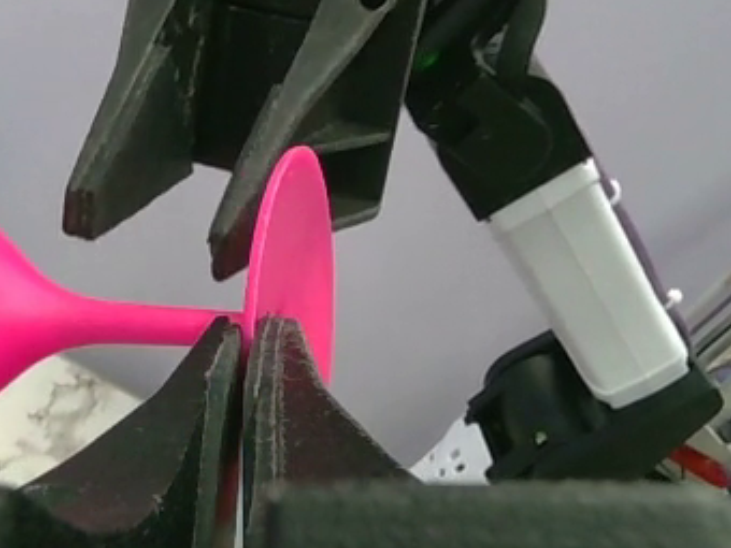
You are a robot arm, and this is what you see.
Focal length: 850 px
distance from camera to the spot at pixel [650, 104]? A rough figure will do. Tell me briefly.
The distance from the camera to the spot at pixel [650, 104] is 0.72 metres.
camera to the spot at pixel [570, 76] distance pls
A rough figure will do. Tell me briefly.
The spot at pixel [570, 76] sits 0.71 metres from the camera.
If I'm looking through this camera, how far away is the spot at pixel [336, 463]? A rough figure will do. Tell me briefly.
Looking through the camera, the spot at pixel [336, 463] is about 0.08 metres away.
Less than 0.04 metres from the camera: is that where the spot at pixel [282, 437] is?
no
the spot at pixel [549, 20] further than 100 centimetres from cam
no
